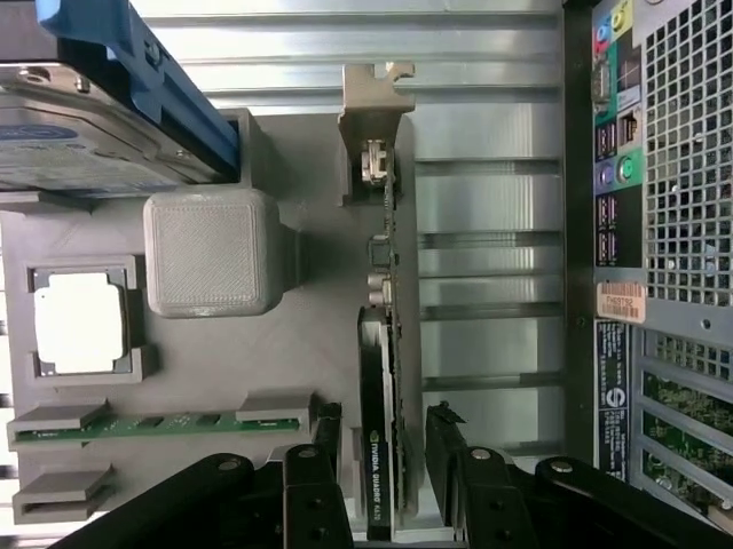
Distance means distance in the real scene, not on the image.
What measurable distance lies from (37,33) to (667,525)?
14.3 cm

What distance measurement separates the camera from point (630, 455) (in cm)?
23.5

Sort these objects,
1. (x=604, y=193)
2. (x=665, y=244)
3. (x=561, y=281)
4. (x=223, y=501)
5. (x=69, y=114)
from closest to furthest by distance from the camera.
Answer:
(x=223, y=501) → (x=69, y=114) → (x=665, y=244) → (x=604, y=193) → (x=561, y=281)

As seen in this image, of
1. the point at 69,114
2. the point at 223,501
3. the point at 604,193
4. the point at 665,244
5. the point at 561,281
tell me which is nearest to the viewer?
the point at 223,501

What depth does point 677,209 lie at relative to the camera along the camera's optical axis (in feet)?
0.563

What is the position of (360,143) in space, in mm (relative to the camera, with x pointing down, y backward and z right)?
(-48, -158, -2)

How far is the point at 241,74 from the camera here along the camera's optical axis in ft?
0.786

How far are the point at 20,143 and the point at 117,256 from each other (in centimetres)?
9.9

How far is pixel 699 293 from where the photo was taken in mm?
163

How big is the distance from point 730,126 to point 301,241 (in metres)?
0.181

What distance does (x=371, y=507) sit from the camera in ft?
0.558

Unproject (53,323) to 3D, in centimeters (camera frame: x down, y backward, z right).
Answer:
(2.1, -21.7, -15.2)

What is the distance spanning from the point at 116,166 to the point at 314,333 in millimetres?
123

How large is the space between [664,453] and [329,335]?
6.75 inches

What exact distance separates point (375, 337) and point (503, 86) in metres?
0.166

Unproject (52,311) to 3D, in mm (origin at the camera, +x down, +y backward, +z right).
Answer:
(16, -217, -152)

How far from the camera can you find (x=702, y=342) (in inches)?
6.46

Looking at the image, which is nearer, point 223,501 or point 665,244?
point 223,501

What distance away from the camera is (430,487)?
0.254 m

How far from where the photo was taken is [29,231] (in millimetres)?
229

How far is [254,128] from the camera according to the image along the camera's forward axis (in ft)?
0.663

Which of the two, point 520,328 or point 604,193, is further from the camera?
point 520,328

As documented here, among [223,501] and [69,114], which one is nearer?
[223,501]
